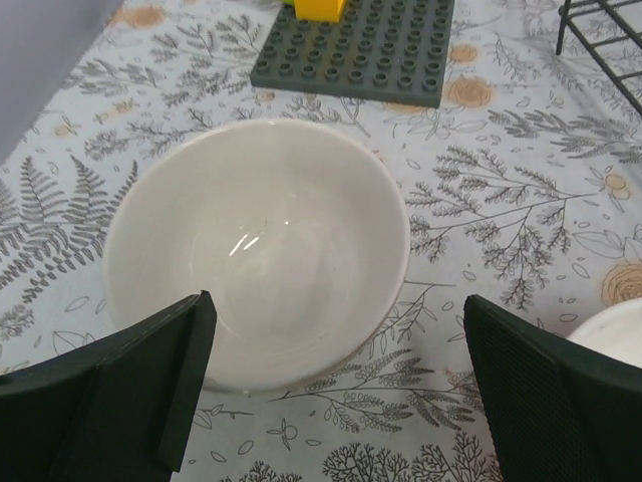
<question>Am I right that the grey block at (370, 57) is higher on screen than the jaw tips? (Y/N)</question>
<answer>Y.</answer>
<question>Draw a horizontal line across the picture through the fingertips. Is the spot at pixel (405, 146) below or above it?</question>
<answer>Above.</answer>
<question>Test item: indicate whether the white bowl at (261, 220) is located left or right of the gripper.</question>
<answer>Left.</answer>
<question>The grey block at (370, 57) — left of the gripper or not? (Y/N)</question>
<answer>N.</answer>
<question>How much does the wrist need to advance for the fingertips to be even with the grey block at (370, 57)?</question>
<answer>20 cm.</answer>
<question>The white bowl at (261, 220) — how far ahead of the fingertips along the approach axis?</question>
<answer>7 cm.</answer>
